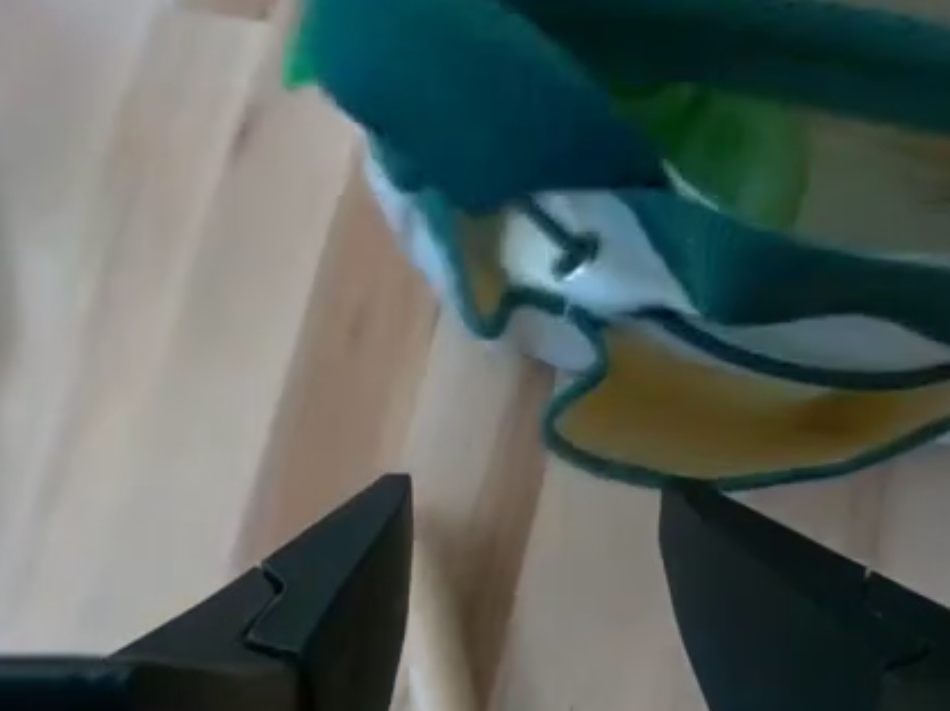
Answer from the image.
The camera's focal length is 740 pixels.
Left or right of the claw is the wooden handle at [444, 705]?
Left
How far does the TCP still need to travel forward to reach the level of the wooden handle at [444, 705] (mm)? A rough figure will do. Say it as you would aloud.
Seventy-two millimetres
camera view, up or down, to get the fingers pointed at the wooden handle at [444, 705]
Down
